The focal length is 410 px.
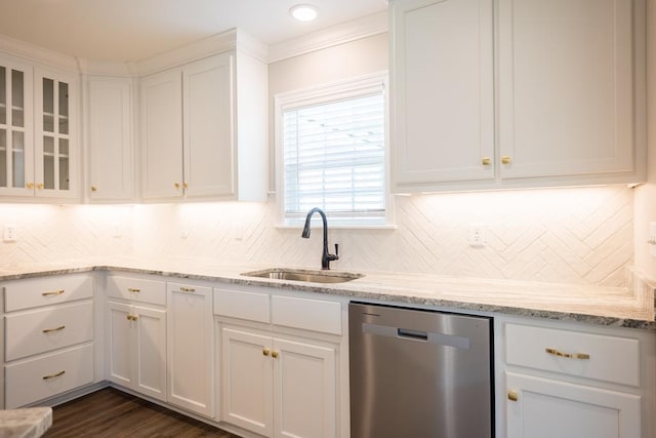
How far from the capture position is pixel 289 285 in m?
2.08

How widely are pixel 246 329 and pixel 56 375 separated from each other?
1508 mm

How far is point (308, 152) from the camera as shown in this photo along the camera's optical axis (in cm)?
285

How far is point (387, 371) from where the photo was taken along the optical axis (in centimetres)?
180

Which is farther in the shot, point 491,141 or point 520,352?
point 491,141

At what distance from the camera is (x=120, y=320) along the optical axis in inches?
114

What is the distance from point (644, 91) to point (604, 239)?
69cm

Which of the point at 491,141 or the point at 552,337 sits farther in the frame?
the point at 491,141

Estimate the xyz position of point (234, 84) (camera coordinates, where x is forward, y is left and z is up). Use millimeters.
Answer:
(2762, 635, 909)

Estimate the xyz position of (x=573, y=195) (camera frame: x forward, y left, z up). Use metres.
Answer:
(2.00, -1.20, 0.12)

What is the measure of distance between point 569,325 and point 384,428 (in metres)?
0.89

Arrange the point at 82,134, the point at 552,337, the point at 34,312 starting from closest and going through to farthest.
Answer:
the point at 552,337, the point at 34,312, the point at 82,134

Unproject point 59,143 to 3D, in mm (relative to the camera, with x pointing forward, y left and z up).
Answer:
(3133, 2058, 582)

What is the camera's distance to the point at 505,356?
5.16ft

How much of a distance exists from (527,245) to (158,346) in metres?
2.32

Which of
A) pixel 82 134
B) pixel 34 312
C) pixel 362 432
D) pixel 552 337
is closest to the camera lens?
pixel 552 337

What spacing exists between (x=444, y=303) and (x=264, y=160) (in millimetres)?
1782

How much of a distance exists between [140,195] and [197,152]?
74cm

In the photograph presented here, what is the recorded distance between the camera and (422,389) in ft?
5.62

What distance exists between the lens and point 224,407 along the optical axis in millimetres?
2369

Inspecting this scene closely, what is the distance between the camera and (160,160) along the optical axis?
10.4 ft

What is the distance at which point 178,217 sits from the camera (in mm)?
3455

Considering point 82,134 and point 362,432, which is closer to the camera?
point 362,432
